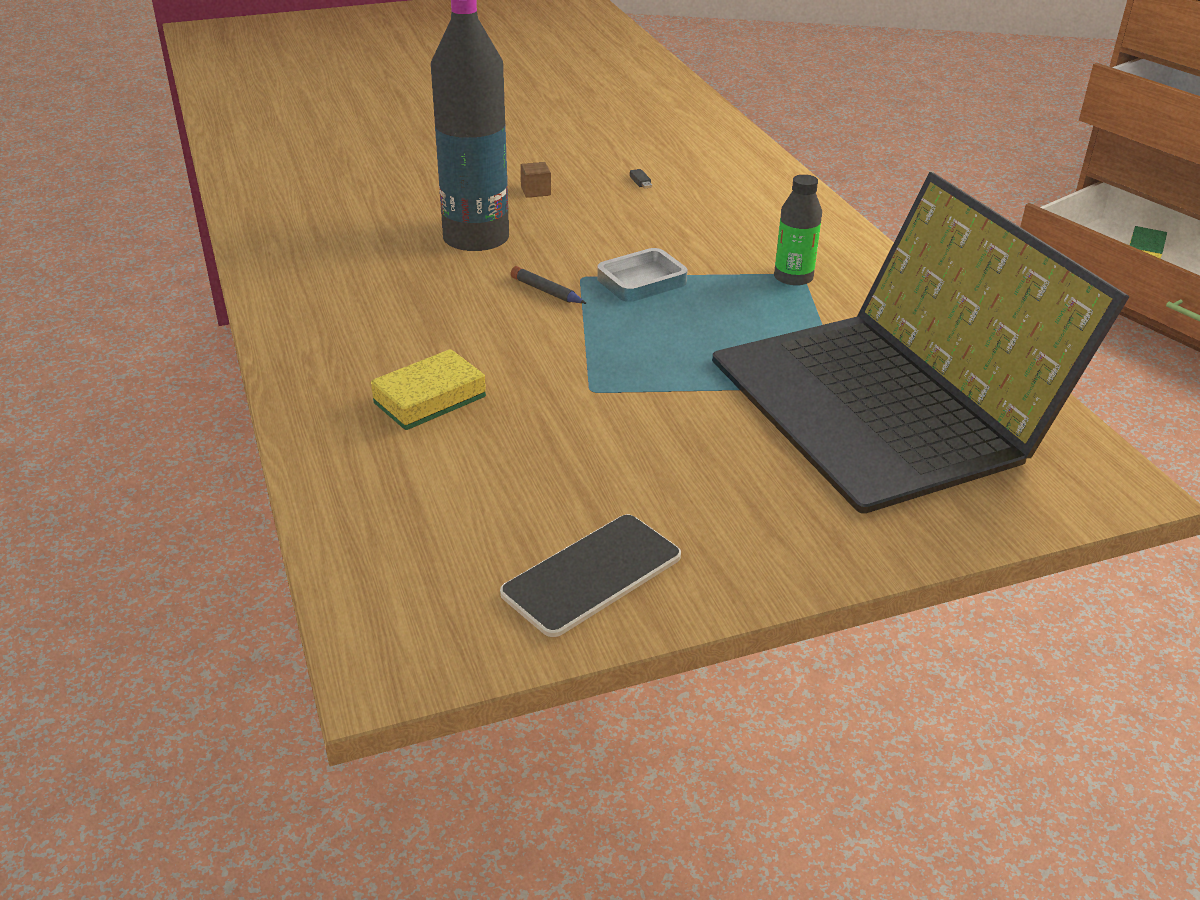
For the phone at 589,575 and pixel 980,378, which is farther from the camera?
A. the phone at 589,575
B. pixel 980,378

B

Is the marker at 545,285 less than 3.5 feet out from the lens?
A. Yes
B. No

B

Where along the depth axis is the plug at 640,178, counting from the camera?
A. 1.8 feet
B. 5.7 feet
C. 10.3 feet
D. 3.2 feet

B

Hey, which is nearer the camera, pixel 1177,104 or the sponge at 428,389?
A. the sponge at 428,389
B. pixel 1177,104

A

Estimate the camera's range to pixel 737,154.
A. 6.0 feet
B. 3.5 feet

A

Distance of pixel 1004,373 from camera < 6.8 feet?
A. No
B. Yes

B

